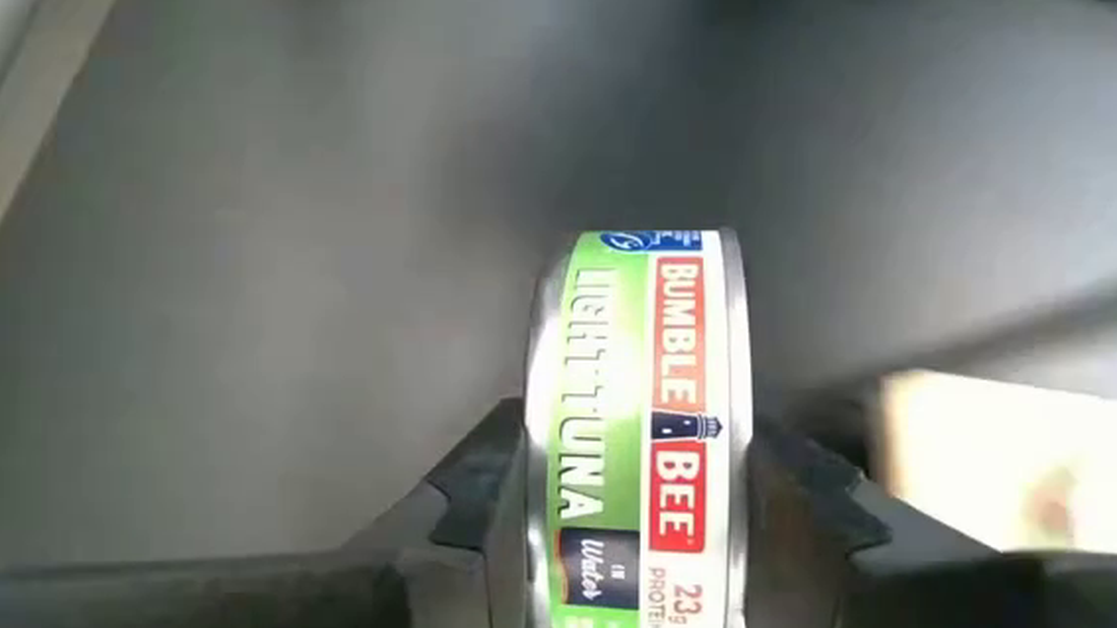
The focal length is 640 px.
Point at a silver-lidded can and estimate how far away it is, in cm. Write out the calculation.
Position in the image: (637, 418)
Edge pixels: (528, 450), (745, 450)
Span in pixels = 745 − 528 = 217 px
Real span ≈ 2.9 cm
Depth = focal length × real span ÷ span in pixels = 640 × 2.9 ÷ 217 = 8.6 cm
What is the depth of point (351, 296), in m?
0.270
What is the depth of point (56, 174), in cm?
25.8
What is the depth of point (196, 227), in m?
0.264
